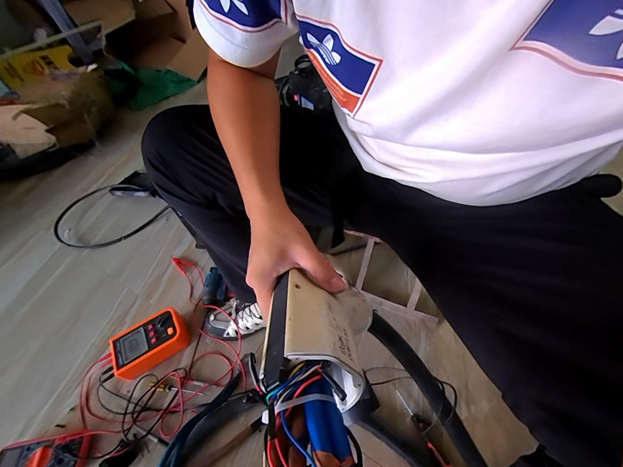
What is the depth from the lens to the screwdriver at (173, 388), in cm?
61.9
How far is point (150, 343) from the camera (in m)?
0.643
